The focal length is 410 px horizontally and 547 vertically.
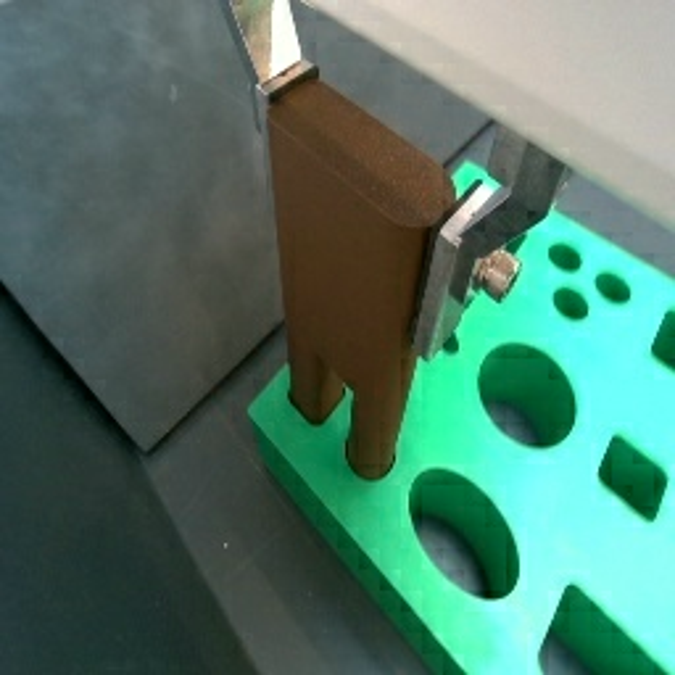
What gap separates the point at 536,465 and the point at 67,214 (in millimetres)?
282

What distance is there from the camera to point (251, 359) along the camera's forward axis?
1.004 ft

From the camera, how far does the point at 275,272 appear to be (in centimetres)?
31.0

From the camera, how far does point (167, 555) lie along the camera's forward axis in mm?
214

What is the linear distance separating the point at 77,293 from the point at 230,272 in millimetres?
95

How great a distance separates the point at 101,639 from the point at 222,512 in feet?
0.408

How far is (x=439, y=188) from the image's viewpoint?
0.114 meters

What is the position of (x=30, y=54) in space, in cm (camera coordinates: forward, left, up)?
(23.3, 17.0, 12.2)

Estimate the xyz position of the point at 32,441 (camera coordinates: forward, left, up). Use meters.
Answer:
(0.169, 0.122, -0.031)

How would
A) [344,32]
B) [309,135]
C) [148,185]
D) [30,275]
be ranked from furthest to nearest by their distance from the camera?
[344,32] → [148,185] → [30,275] → [309,135]

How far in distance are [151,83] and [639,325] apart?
323 mm

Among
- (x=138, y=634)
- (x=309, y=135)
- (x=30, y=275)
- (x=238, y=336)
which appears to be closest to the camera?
(x=309, y=135)

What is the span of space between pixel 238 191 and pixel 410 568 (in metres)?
0.216

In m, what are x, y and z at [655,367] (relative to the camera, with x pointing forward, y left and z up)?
(0.231, -0.184, -0.012)

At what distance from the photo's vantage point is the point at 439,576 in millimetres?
184

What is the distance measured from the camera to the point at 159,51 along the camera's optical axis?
10.46 inches

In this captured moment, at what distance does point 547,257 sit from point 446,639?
0.195 metres

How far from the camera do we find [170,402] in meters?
0.273

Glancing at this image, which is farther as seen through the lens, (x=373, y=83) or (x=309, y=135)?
(x=373, y=83)

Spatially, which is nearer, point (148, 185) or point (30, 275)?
point (30, 275)

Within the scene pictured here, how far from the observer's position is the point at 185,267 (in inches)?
10.85

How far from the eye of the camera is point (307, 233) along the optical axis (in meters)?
0.143

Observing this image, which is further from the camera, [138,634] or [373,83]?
[373,83]
